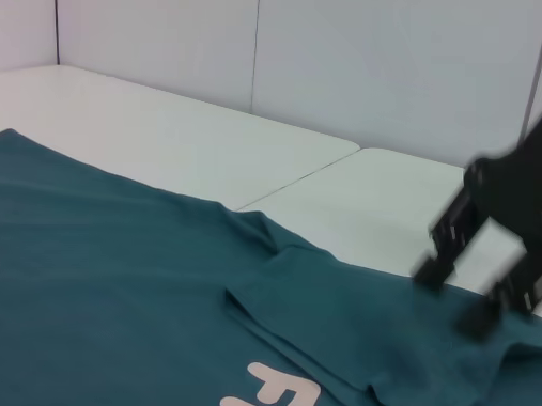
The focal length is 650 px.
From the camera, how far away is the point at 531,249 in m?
0.360

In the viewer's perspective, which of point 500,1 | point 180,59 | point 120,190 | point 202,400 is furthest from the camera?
point 180,59

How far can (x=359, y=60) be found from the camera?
0.862m

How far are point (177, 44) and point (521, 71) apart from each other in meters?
0.509

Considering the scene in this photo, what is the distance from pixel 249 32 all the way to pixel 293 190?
0.339m

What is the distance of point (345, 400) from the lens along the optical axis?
378mm

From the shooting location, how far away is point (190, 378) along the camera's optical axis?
0.385 m

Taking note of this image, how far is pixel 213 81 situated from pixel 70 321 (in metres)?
0.629

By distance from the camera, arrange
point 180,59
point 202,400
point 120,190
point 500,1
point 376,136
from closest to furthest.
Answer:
point 202,400 < point 120,190 < point 500,1 < point 376,136 < point 180,59

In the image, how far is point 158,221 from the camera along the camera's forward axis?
579mm

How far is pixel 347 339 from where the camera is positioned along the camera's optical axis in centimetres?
43.4

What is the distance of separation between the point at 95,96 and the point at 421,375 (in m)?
0.720

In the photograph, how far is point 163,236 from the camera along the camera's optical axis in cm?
55.1

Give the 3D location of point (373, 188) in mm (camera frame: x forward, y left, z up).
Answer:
(727, -115, 16)

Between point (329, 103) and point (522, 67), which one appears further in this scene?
point (329, 103)

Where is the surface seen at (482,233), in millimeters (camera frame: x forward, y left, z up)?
(636, -207, -30)

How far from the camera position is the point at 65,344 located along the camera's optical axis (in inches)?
15.94

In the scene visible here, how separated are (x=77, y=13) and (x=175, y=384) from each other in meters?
0.869

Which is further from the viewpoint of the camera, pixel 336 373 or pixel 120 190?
pixel 120 190

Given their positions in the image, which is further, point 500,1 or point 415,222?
point 500,1

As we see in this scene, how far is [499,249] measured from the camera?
60.4 centimetres

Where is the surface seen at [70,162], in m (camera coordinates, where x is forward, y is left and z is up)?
(0.686, 0.209, 0.042)

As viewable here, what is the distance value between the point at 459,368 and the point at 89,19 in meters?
0.888
